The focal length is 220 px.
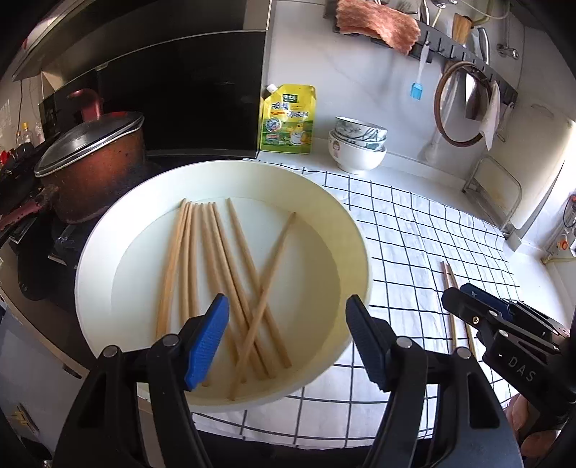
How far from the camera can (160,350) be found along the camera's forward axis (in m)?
0.065

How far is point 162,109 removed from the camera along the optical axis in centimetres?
38.9

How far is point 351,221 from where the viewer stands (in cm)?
22.0

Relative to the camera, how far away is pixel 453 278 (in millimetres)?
281

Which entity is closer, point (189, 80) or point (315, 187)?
point (315, 187)

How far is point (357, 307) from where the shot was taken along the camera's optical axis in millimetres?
99

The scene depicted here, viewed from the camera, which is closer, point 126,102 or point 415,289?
point 415,289

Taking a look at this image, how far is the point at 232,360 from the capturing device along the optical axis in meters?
0.160

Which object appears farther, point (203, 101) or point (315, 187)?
point (203, 101)

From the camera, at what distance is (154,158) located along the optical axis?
45.5 centimetres

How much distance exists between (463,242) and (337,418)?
41.9 cm

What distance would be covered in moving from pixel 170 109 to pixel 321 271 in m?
0.483

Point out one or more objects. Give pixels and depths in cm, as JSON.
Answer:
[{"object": "white basin", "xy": [108, 252], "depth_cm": 18.9}]

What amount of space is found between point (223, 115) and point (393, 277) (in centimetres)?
45.2

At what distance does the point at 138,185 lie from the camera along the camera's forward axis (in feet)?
0.737

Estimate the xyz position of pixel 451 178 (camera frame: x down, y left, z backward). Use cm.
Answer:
(-19.9, -51.1, -52.9)

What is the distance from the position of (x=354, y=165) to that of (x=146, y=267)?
425 millimetres

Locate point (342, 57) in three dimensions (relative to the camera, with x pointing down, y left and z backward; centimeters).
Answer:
(-42.1, -12.5, -36.3)
